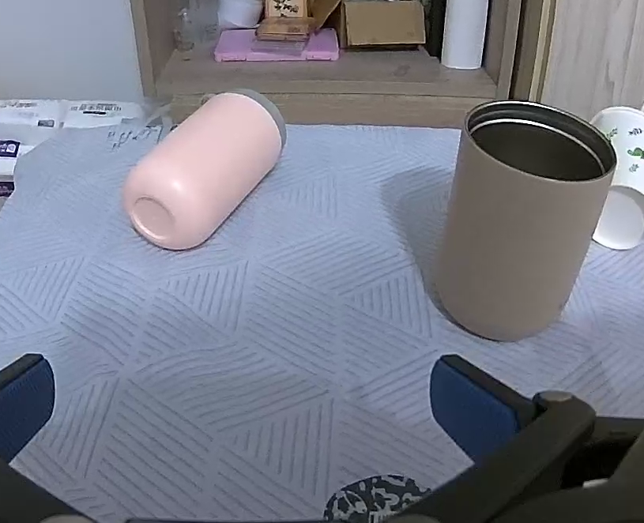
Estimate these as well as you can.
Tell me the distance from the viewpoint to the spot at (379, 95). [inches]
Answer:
27.7
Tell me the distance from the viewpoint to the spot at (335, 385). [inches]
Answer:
10.6
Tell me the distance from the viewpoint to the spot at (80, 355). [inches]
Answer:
10.6
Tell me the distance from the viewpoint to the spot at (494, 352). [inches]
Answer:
11.3
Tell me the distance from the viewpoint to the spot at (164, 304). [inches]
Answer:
11.9
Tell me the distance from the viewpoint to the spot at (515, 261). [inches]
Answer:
10.2
